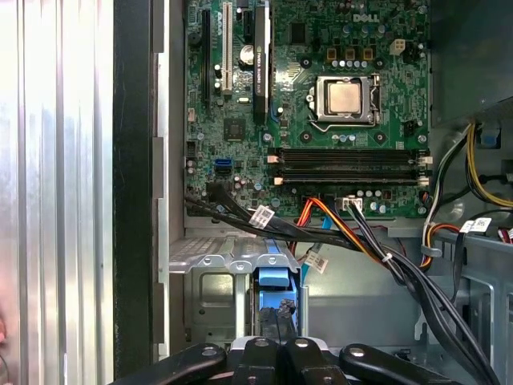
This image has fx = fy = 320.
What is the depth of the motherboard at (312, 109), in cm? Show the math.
Real size ≈ 24.4 cm
Edge pixels: (187, 109), (428, 109)
Apparent size = 428 − 187 = 241 px
Depth = focal length × real size / apparent size = 320 × 24.4 / 241 = 32.4 cm
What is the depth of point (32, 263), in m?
0.329
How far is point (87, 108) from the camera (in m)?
0.330
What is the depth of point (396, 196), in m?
0.320
